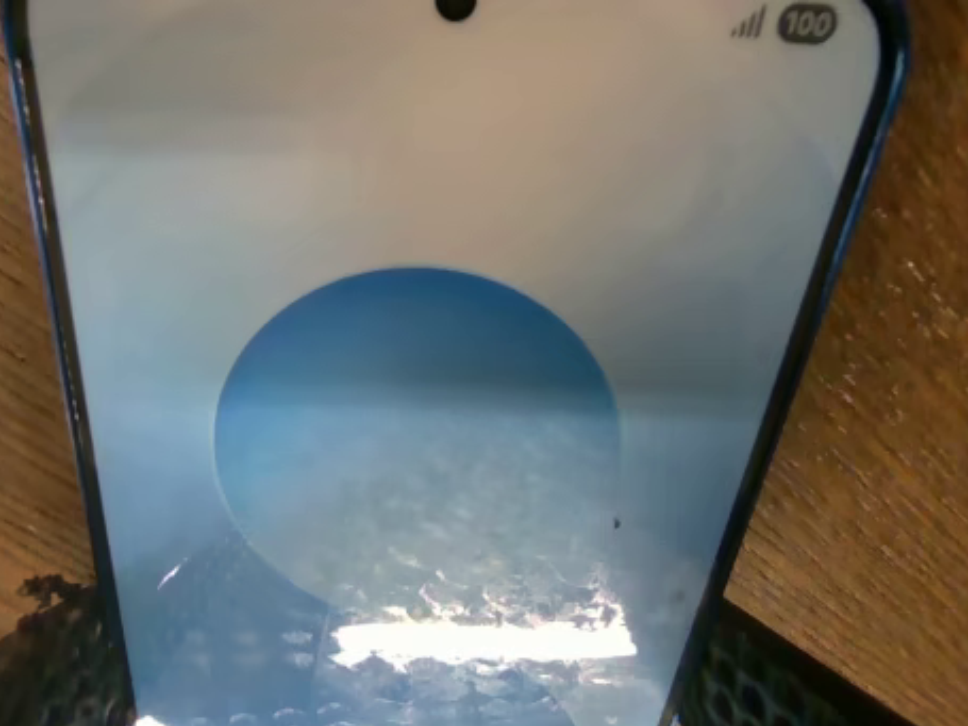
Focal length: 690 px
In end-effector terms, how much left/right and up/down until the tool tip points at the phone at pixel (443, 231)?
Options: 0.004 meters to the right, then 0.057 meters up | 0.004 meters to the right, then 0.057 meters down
0.004 meters to the right, then 0.057 meters up
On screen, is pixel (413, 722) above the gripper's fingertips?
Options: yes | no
no
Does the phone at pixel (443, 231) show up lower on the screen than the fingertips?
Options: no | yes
no
